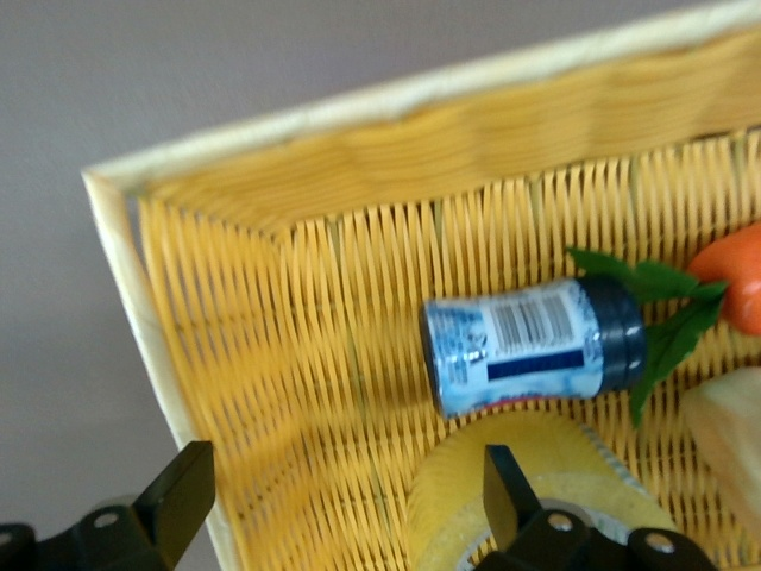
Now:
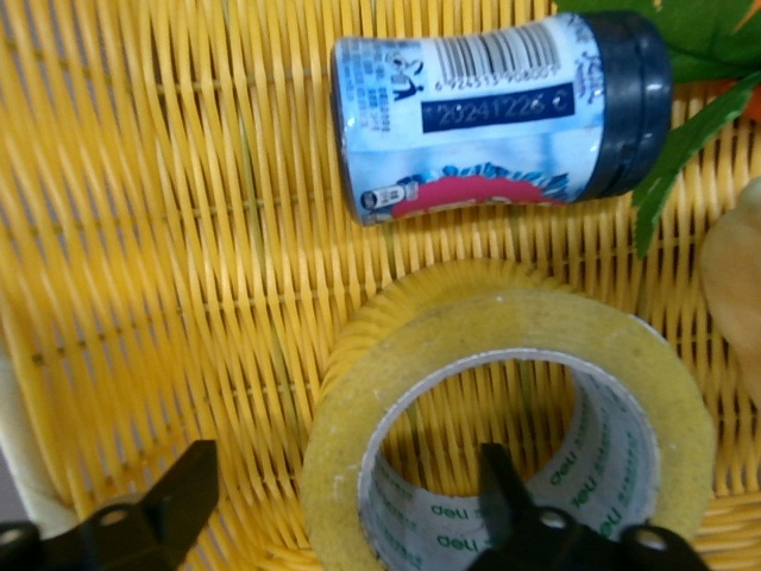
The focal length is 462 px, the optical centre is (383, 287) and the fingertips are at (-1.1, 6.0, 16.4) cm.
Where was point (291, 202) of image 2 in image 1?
[384, 377]
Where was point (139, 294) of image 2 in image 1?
[284, 449]
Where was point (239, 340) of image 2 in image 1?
[347, 469]
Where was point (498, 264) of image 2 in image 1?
[533, 412]
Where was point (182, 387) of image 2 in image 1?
[308, 505]
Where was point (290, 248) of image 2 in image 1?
[384, 407]
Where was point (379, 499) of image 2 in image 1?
out of view
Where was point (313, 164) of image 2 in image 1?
[399, 352]
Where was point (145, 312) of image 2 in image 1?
[287, 461]
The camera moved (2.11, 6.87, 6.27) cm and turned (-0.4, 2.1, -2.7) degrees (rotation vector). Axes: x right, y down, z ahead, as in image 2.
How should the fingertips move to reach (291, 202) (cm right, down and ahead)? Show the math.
Same point in image 1: (384, 377)
Lens distortion: small
With the camera's turn undone = (384, 377) rotated by (0.4, -2.1, 2.7) degrees = (363, 373)
Parallax in y = 373 - 202 = 171 px
Pixels from centre = 373 - 287 = 86 px
Depth = (focal length * move down - pixels from centre * move ahead) / parallax = (462 * 6.87 - 86 * 6.27) / 171 = (3173.94 - 539.22) / 171 = 2634.72 / 171 = 15.4 cm
Right of the camera = (x - centre x) * depth / focal length = (291 - 383) * 15.4 / 462 = -3.1 cm
Down from the camera = (y - centre y) * depth / focal length = (202 - 287) * 15.4 / 462 = -2.8 cm
From the fingertips = (right, down, depth) - fingertips = (-3.1, -2.8, 15.4) - (-1.1, 6.0, 16.4) = (-2.0, -8.8, -1.0) cm
Would closing now pinch that exact spot? no
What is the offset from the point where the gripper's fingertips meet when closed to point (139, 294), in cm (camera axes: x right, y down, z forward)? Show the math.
Same point in image 1: (284, 449)
Lens distortion: small
With the camera's turn undone = (284, 449) rotated by (0.4, -2.1, 2.7) degrees = (259, 442)
Parallax in y = 442 - 294 = 148 px
Pixels from centre = 442 - 287 = 155 px
Depth = (focal length * move down - pixels from centre * move ahead) / parallax = (462 * 6.87 - 155 * 6.27) / 148 = (3173.94 - 971.85) / 148 = 2202.09 / 148 = 14.9 cm
Right of the camera = (x - centre x) * depth / focal length = (139 - 383) * 14.9 / 462 = -7.9 cm
Down from the camera = (y - centre y) * depth / focal length = (294 - 287) * 14.9 / 462 = 0.2 cm
From the fingertips = (right, down, depth) - fingertips = (-7.9, 0.2, 14.9) - (-1.1, 6.0, 16.4) = (-6.8, -5.8, -1.5) cm
Would closing now pinch that exact spot? no
